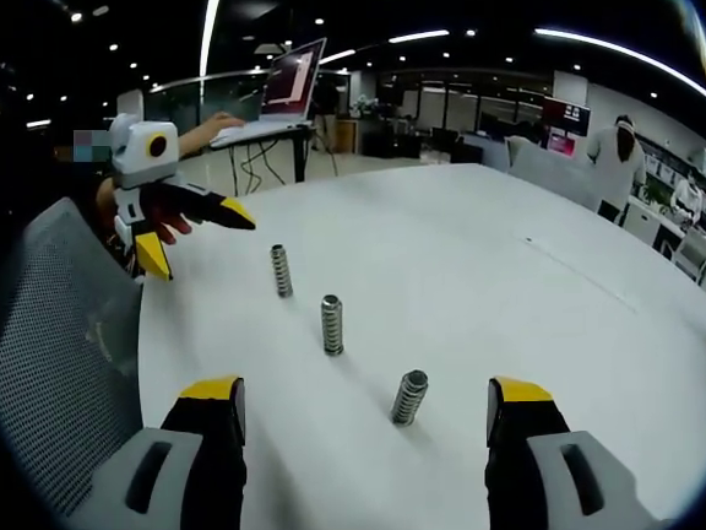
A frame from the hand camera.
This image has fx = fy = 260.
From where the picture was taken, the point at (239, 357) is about 7.9 inches away.
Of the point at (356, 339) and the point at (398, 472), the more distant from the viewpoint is the point at (356, 339).
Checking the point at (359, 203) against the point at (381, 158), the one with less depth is the point at (359, 203).
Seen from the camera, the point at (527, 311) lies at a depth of 9.8 inches.
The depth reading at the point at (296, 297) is 10.7 inches.
